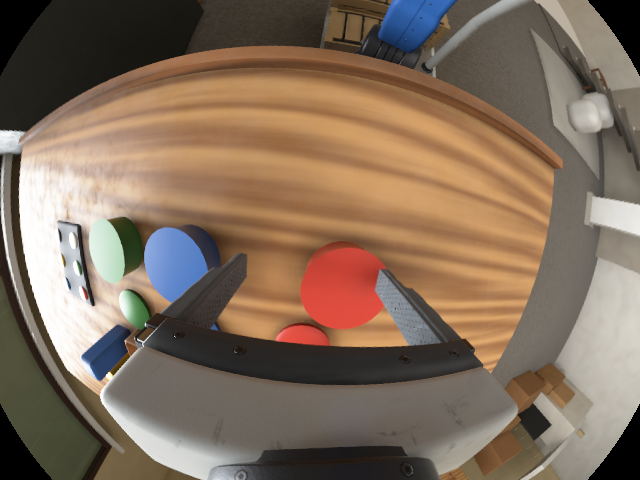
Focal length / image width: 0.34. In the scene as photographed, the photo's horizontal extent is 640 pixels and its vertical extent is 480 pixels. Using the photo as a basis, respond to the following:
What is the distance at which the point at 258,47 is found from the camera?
182 mm

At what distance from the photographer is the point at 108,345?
21.9 cm

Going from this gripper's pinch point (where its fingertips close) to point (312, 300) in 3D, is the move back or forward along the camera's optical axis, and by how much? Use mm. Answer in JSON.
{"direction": "forward", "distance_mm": 20}

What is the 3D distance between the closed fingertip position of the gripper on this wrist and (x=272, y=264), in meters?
0.081

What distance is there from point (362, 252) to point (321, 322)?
3.61 inches

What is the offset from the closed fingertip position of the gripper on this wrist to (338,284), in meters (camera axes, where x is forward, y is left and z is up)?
(0.017, -0.026, -0.014)

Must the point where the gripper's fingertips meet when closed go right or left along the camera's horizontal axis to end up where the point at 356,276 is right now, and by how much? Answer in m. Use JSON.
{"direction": "right", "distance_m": 0.045}

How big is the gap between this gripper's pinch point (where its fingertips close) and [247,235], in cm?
10.5

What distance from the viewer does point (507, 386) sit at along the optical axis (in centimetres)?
163.7

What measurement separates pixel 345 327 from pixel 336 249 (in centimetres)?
9.5

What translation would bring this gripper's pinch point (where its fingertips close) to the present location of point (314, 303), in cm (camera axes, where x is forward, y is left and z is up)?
(2.0, -0.1, -3.6)

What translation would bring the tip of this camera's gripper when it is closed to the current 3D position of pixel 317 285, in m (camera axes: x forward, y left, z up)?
(0.016, -0.004, -0.015)

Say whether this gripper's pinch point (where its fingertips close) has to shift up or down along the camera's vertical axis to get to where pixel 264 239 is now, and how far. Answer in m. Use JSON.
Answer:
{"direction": "up", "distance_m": 0.033}

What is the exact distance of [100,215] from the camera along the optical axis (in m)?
0.237

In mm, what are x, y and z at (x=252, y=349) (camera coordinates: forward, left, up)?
(65, 23, -37)

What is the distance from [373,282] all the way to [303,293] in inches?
2.97

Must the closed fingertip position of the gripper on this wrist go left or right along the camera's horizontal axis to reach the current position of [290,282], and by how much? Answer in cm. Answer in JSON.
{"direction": "left", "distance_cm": 3.1}

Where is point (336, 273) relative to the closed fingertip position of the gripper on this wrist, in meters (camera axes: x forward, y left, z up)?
(0.014, -0.024, -0.002)

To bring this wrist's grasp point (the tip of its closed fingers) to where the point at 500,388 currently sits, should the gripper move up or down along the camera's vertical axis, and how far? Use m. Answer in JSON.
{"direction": "down", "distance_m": 0.020}

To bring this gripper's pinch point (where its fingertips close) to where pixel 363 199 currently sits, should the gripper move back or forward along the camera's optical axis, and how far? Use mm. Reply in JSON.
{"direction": "forward", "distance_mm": 48}
